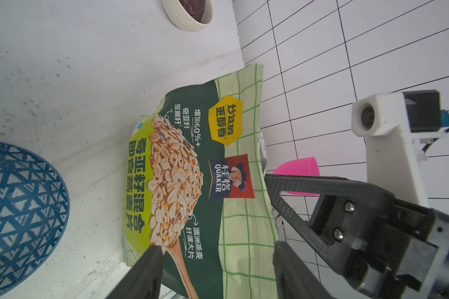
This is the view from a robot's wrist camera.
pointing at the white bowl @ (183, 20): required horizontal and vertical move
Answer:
left 51 mm; up 135 mm
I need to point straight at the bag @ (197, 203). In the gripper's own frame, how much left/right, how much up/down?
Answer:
left 13 mm; down 41 mm
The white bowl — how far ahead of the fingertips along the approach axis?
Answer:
343 mm
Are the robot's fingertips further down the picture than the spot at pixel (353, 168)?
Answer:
yes
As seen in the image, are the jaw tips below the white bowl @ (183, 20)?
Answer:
yes
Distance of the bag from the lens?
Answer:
183 mm
